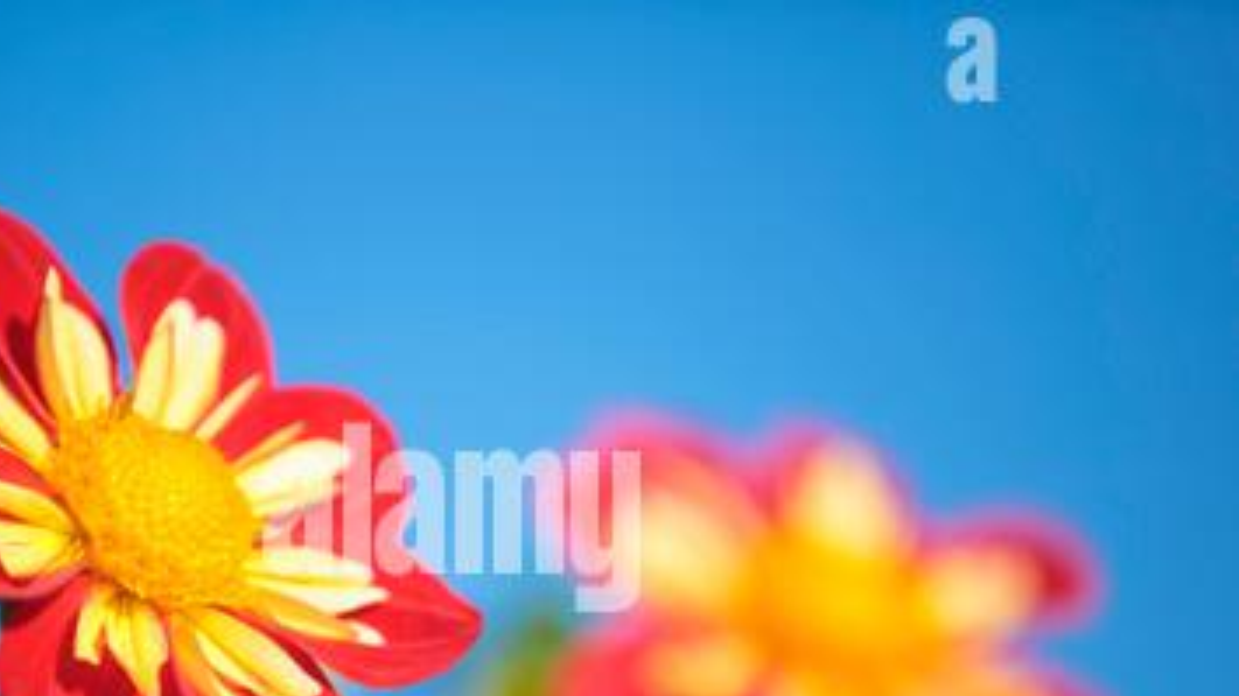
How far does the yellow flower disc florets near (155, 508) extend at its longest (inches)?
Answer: 1.1 inches
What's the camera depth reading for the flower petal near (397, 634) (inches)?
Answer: 14.8 inches
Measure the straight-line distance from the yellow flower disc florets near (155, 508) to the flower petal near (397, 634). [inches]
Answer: 1.5 inches
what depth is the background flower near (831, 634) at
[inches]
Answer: 15.9 inches
